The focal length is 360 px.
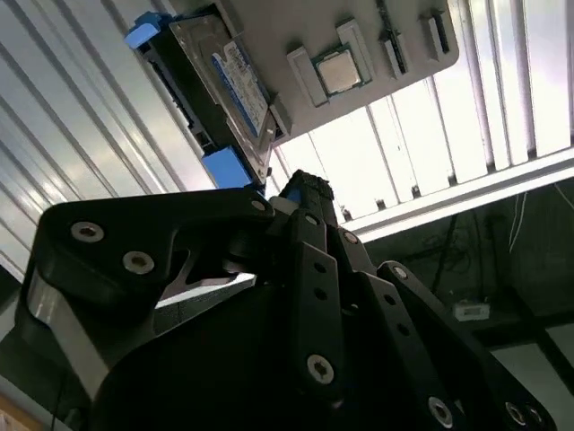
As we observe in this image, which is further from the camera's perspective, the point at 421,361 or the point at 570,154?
the point at 570,154

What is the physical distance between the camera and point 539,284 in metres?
1.517

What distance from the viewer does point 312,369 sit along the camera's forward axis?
0.063 metres

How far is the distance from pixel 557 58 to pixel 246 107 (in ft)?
0.947

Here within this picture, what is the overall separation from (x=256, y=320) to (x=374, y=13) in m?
0.302

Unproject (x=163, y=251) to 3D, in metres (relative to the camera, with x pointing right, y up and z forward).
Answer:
(-0.027, -0.008, 0.078)

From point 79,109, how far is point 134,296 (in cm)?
37.0

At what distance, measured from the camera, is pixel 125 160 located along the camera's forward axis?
392mm

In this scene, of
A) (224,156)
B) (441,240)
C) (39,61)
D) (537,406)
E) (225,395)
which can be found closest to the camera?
(225,395)

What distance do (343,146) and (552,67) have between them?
20.0 cm

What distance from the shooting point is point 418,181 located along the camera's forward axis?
387 millimetres

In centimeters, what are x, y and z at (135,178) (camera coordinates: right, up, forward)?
(-17.0, 4.0, 40.3)

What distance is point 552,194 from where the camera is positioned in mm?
1297

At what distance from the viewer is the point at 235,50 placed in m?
0.277

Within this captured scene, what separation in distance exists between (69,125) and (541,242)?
1636 millimetres

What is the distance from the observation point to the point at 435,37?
28.5 centimetres

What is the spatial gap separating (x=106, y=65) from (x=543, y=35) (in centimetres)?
39.9

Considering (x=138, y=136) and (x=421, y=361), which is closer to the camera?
(x=421, y=361)

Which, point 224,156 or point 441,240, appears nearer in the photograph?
point 224,156

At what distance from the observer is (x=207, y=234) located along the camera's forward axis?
99 millimetres

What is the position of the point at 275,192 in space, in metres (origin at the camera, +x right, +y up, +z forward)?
(-0.011, 0.024, 0.403)

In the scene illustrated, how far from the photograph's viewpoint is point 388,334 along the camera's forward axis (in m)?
0.080

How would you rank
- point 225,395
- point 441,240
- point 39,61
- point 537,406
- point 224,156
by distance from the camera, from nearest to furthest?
point 225,395 < point 537,406 < point 224,156 < point 39,61 < point 441,240
